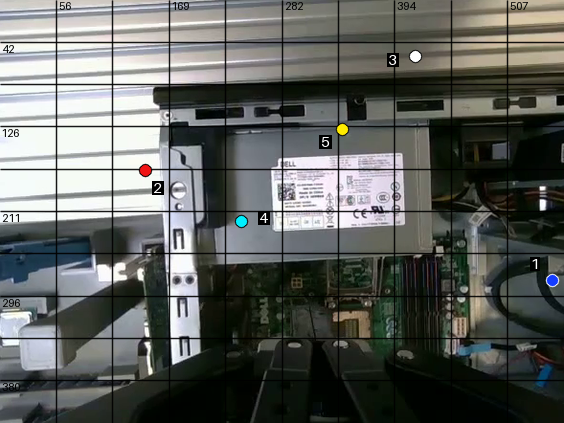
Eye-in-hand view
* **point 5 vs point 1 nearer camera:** point 5
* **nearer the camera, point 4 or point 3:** point 4
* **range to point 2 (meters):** 0.376
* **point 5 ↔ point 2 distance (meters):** 0.230
